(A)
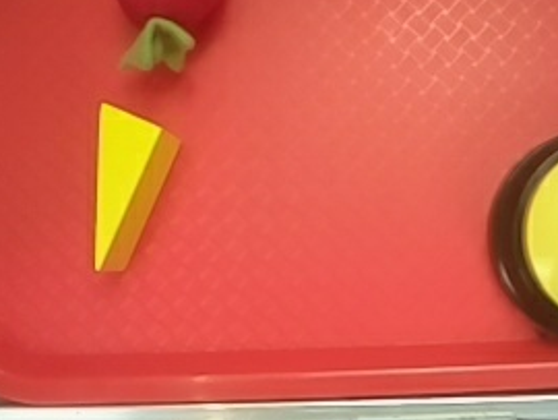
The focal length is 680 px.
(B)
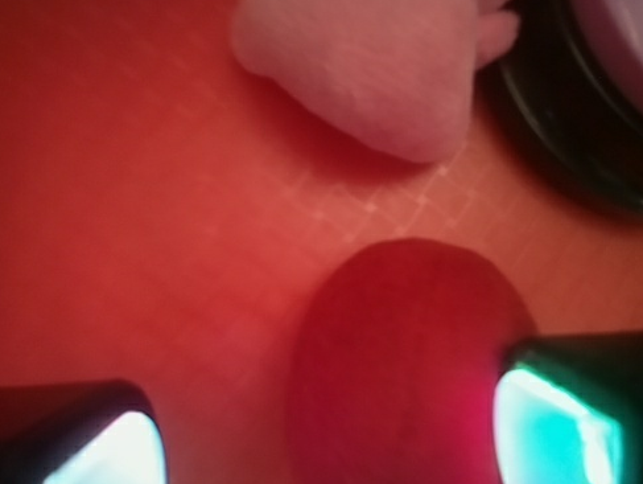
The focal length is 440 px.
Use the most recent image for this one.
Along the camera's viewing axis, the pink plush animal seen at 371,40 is 7.1 cm out.
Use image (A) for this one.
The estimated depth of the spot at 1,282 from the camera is 29.7 cm.
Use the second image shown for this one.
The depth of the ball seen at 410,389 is 9.0 cm.
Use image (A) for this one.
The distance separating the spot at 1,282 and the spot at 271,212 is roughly 11.6 cm.
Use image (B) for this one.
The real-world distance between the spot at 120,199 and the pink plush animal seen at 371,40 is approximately 6.0 cm.
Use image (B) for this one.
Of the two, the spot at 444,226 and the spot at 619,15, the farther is the spot at 444,226.
